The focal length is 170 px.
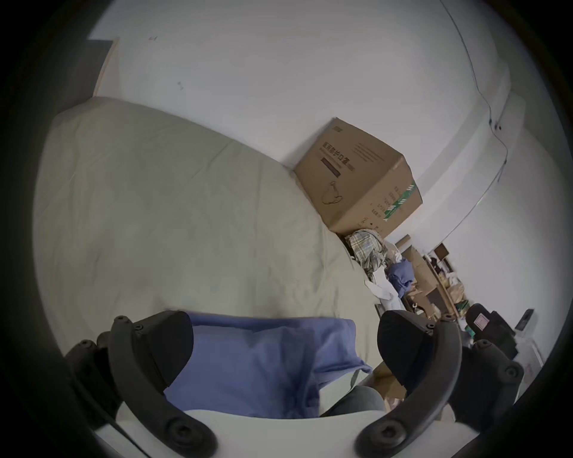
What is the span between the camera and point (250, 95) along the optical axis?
2.433 feet

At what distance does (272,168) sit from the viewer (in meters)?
0.91

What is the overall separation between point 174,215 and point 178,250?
0.09m

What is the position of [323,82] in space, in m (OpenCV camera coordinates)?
(0.219, -0.894, 0.753)

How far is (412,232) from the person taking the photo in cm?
230.2

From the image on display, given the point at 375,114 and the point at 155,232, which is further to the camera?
the point at 375,114

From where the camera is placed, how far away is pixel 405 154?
1.30 m

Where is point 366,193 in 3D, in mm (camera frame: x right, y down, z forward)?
(354, -162, 688)

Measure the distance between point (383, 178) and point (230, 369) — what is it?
2.614 feet

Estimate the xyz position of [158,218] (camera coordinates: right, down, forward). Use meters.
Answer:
(-0.254, -0.021, 0.273)

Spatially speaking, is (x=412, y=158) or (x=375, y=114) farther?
(x=412, y=158)

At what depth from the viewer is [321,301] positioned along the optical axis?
0.41 meters

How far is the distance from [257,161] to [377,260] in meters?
0.79

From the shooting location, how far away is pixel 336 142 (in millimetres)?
911

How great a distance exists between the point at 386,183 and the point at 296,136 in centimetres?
66.3

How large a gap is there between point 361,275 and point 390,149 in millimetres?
583

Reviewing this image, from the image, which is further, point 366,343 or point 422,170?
point 422,170

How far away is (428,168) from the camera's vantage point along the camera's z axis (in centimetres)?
157.9

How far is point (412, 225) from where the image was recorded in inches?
86.75

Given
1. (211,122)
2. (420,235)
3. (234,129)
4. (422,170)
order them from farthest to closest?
1. (420,235)
2. (422,170)
3. (234,129)
4. (211,122)

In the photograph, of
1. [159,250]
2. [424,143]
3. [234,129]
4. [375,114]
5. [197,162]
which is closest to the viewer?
[159,250]

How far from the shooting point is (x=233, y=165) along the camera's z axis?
0.64 metres

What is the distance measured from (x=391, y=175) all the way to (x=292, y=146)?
0.69 meters
